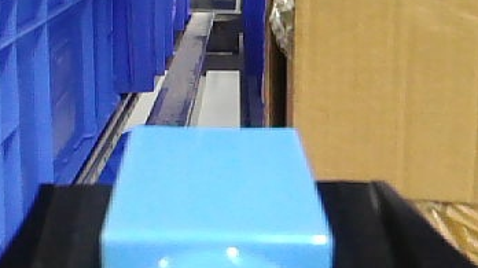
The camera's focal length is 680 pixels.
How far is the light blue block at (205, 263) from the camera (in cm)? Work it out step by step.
True span ~ 2.8 cm
Edge pixels: (102, 263), (330, 263)
Span in the image = 330 - 102 = 228 px
Depth = focal length * true span / span in the image = 680 * 2.8 / 228 = 8.4 cm
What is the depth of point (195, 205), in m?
0.089
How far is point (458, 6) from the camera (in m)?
0.376
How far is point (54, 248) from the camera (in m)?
0.091
